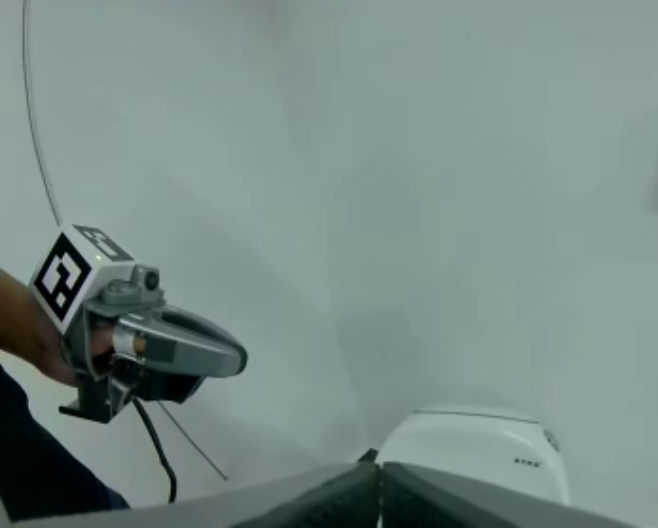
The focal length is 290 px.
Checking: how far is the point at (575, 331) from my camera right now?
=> 47.6cm
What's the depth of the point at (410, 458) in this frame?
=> 49.0cm
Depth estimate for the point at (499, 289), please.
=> 60.8cm
